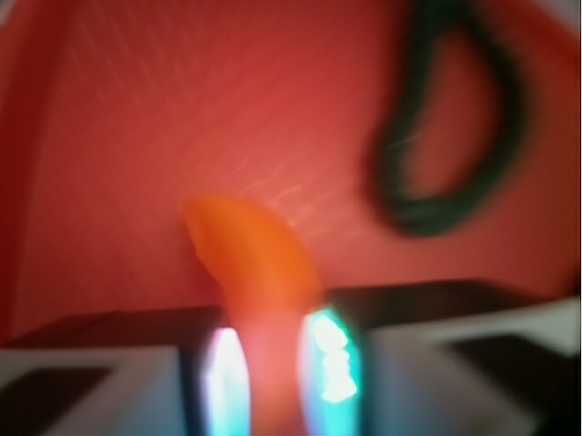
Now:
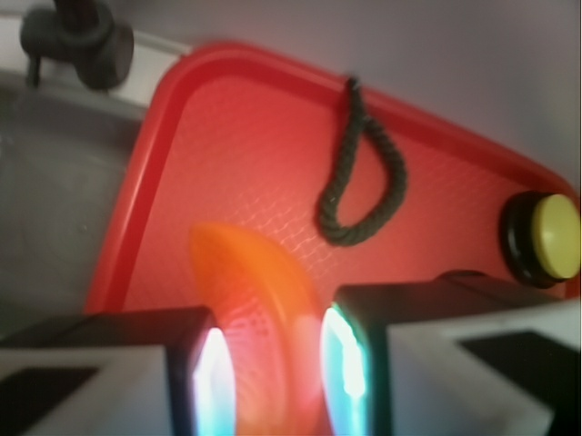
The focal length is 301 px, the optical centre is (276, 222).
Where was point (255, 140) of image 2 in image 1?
[232, 42]
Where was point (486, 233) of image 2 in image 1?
out of view
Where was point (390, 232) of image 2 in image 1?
[503, 202]
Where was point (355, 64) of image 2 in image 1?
out of view
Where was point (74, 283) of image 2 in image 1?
out of view
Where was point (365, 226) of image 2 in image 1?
[465, 194]
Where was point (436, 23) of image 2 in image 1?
out of view
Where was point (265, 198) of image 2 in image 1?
[262, 155]
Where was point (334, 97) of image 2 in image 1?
out of view
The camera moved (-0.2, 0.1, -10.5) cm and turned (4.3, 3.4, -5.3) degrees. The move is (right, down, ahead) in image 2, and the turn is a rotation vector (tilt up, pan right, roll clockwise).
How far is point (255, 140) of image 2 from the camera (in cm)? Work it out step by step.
In image 1: (232, 42)
Lens distortion: small
Without the rotation = (232, 42) rotated by (-4.3, -3.4, 5.3) degrees = (231, 66)
Shift in y = 66 - 140 = -74 px
Pixels from centre = 66 - 222 = -156 px
Depth = (focal length * move down - pixels from centre * move ahead) / shift = (301 * 0.1 - (-156) * (-10.5)) / (-74) = (30.1 - 1638) / (-74) = -1607.9 / (-74) = 21.7 cm
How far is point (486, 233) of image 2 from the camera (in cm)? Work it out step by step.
In image 1: out of view, so can't triangulate
Depth by eye ≈ 24.6 cm
